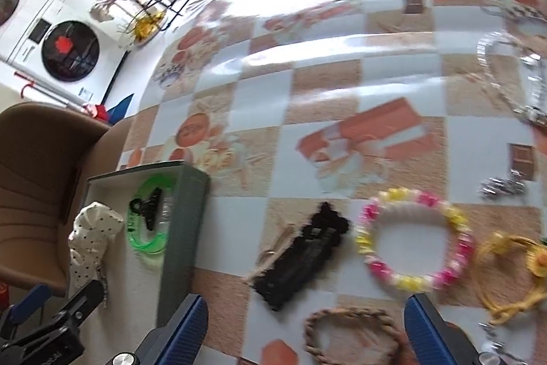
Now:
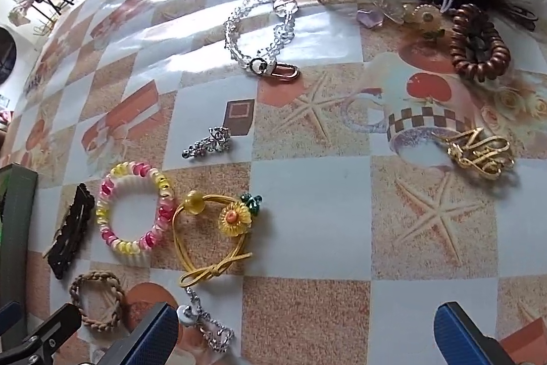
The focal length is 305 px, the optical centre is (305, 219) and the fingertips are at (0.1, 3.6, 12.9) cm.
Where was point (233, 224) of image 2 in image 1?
[544, 266]
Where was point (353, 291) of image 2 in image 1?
out of view
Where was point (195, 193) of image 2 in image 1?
[504, 234]
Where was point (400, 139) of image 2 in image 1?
out of view
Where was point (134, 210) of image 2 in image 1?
[410, 242]
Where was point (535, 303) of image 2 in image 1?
out of view
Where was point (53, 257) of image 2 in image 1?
[265, 284]
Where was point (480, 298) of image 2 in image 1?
out of view
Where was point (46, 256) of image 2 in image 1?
[251, 281]
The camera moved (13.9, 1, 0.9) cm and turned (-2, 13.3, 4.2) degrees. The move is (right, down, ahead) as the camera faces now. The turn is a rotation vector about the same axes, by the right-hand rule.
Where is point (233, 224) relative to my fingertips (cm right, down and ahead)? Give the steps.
In image 1: (544, 266)
Lens distortion: too large to triangulate
Depth ≈ 15.4 cm
Right of the camera = (x - centre x) · depth / focal length = (233 - 305) · 15.4 / 305 = -3.6 cm
Down from the camera = (y - centre y) · depth / focal length = (224 - 219) · 15.4 / 305 = 0.3 cm
From the fingertips = (right, down, depth) - fingertips = (-3.6, 0.3, 15.4) - (0.1, 3.6, 12.9) = (-3.7, -3.3, 2.5) cm
If I closed now, would that point be between the fingertips? no
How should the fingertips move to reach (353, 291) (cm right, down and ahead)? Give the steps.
In image 1: out of view, so can't triangulate
Depth ≈ 14.3 cm
Right of the camera = (x - centre x) · depth / focal length = (353 - 305) · 14.3 / 305 = 2.3 cm
Down from the camera = (y - centre y) · depth / focal length = (291 - 219) · 14.3 / 305 = 3.4 cm
From the fingertips = (right, down, depth) - fingertips = (2.3, 3.4, 14.3) - (0.1, 3.6, 12.9) = (2.2, -0.2, 1.4) cm
If I closed now, would that point be between the fingertips? maybe
